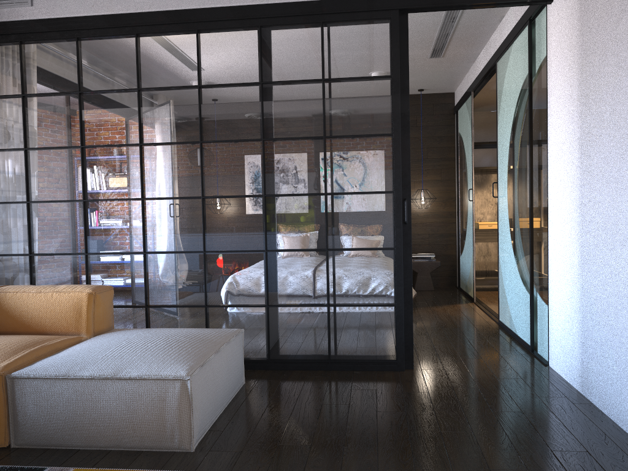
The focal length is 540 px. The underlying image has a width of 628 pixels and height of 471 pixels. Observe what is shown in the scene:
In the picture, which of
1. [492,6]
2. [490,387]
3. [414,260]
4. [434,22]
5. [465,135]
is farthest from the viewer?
[414,260]

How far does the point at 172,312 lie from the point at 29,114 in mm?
1723

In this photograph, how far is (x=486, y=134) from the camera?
758 cm

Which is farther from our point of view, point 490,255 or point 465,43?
point 490,255

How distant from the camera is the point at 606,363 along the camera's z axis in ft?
9.03

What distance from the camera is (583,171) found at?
9.84 feet

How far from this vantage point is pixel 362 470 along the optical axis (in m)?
2.23

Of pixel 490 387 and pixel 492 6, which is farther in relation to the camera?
pixel 492 6

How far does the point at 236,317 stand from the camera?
3.73 metres

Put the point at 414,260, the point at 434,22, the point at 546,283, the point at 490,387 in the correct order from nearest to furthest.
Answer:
the point at 490,387 < the point at 546,283 < the point at 434,22 < the point at 414,260

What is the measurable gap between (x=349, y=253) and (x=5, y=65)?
2.76 metres

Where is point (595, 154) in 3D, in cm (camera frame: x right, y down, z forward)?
(147, -44, 283)

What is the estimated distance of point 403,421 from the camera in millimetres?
2735

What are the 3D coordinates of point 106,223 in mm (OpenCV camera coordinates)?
(-1454, -108, 3809)

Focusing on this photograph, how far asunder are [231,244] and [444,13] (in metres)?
2.69

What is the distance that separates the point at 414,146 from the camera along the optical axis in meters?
7.69

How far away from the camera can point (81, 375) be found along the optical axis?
2.48 metres

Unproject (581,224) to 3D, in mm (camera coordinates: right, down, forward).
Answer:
(1498, -83, 3051)

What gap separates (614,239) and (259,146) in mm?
2189

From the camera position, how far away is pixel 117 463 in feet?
7.67

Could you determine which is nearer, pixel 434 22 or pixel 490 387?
pixel 490 387

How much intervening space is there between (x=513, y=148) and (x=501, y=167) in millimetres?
451

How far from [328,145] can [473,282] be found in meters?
3.47
